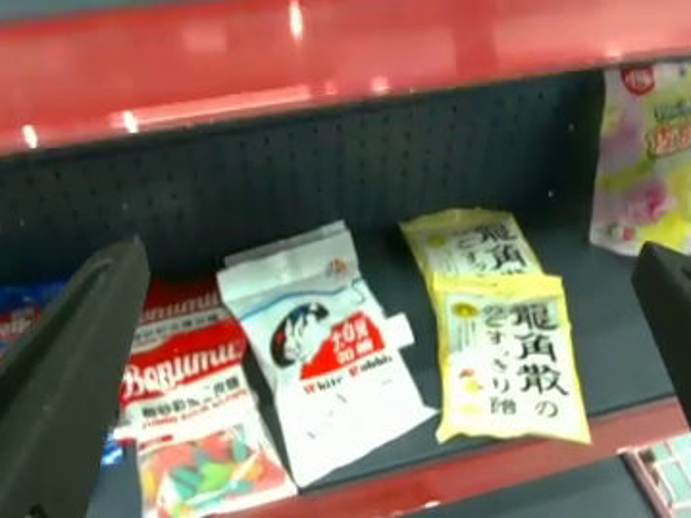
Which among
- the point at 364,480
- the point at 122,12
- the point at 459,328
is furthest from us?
the point at 459,328

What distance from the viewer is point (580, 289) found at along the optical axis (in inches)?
26.96

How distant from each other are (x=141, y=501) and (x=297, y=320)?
0.669 ft

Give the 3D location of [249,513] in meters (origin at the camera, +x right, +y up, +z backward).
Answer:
(-0.079, -0.210, -0.513)

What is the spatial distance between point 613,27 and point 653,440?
46.0 centimetres

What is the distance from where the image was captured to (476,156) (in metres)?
0.71

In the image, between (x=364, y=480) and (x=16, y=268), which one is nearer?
(x=364, y=480)

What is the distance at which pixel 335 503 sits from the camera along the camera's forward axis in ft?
1.74

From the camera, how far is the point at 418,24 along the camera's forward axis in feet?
0.80

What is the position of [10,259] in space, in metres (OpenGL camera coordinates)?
(-0.336, -0.001, -0.637)

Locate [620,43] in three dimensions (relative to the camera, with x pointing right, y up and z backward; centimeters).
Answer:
(11.3, 8.8, -26.4)

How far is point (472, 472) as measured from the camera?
1.817 feet

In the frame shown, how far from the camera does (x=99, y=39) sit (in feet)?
0.73

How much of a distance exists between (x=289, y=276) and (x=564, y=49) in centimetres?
40.9

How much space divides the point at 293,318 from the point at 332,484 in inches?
6.06

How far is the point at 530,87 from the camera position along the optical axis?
0.67 m

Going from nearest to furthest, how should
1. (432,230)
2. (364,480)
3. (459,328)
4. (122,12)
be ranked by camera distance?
(122,12) → (364,480) → (459,328) → (432,230)

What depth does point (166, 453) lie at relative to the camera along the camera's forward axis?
1.718ft

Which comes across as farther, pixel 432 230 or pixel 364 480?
pixel 432 230

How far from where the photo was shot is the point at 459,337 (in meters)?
0.61

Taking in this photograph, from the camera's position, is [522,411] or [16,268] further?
[16,268]

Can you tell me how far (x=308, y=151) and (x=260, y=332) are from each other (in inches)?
7.55

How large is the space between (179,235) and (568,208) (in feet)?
1.51
